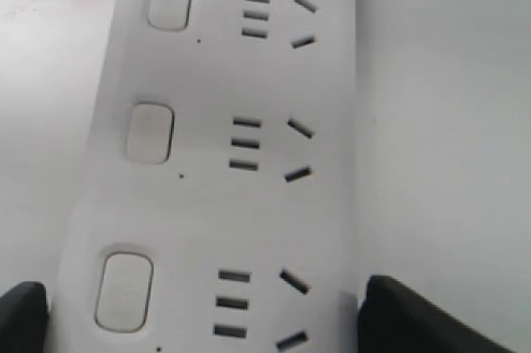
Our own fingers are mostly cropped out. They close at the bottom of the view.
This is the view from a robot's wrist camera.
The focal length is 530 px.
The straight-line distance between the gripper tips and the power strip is 0.03 meters.
